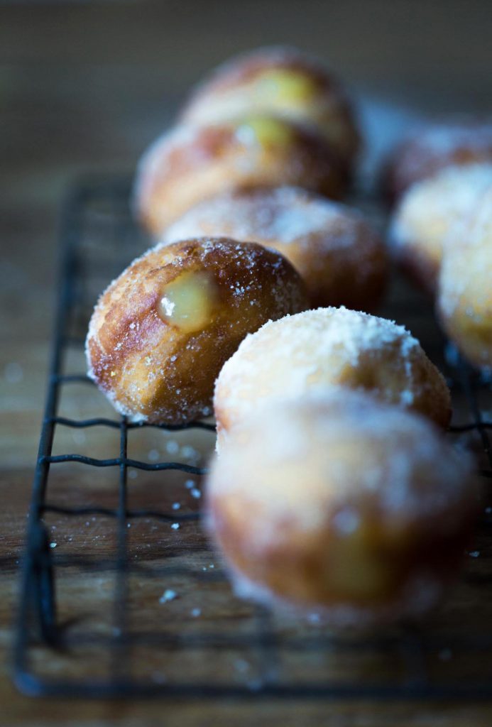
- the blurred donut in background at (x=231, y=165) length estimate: 3.1 in
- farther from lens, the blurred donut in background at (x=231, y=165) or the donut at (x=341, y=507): the blurred donut in background
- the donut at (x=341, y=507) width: 2.5 in
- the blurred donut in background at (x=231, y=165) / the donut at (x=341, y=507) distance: 9.3 in
